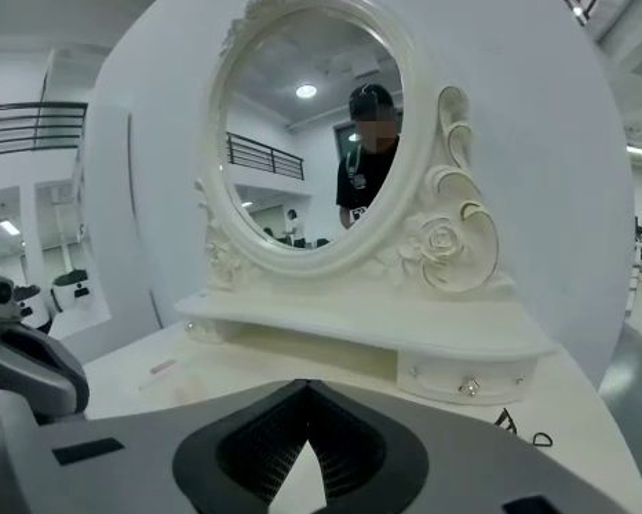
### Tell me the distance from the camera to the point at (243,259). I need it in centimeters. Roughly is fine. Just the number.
50

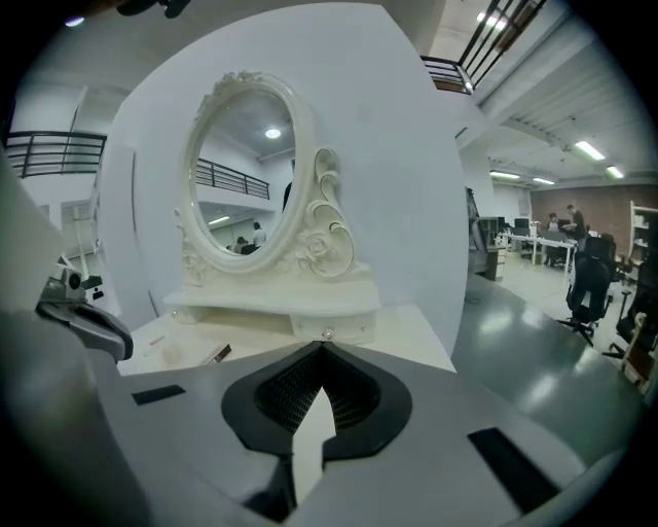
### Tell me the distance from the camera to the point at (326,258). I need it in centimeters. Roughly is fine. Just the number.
37

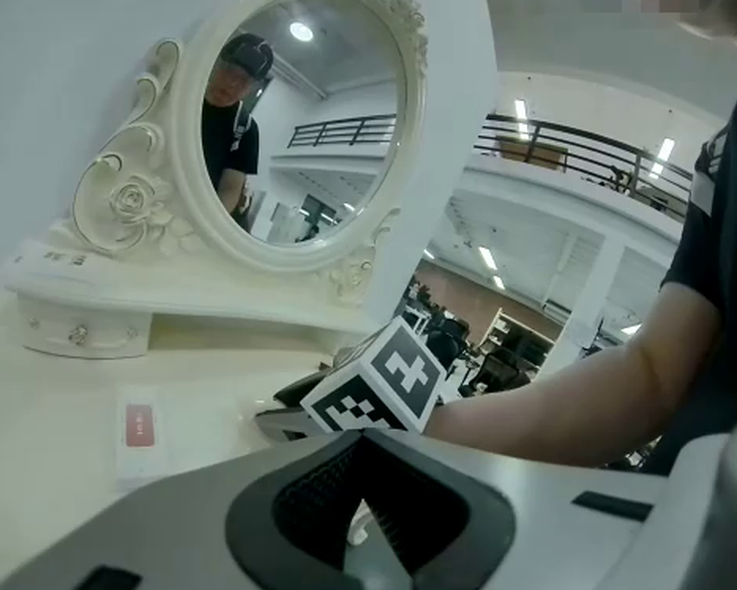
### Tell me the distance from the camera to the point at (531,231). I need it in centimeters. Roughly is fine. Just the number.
301

